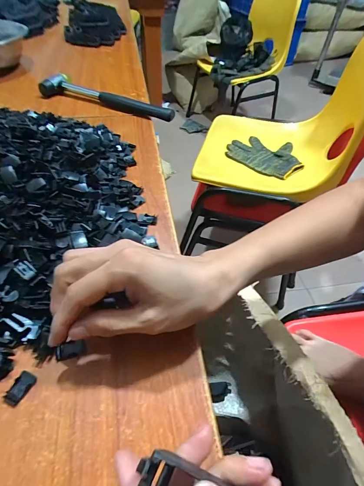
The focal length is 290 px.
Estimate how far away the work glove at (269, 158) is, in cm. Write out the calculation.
Edge pixels: (225, 152), (303, 165)
Real size parallel to the image plane ≈ 21.3 cm
Size in pixels = sqrt((303 - 225)^2 + (165 - 152)^2) = 79 px
Depth = focal length * real size / size in pixels = 290 * 21.3 / 79 = 78.2 cm
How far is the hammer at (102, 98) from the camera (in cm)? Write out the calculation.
Edge pixels: (39, 83), (174, 110)
Real size parallel to the image plane ≈ 22.6 cm
Size in pixels = sqrt((174 - 39)^2 + (110 - 83)^2) = 138 px
Depth = focal length * real size / size in pixels = 290 * 22.6 / 138 = 47.5 cm
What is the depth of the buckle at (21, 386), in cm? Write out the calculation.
Edge pixels: (32, 374), (7, 404)
Real size parallel to the image plane ≈ 2.7 cm
Size in pixels = sqrt((32 - 7)^2 + (404 - 374)^2) = 39 px
Depth = focal length * real size / size in pixels = 290 * 2.7 / 39 = 20.1 cm
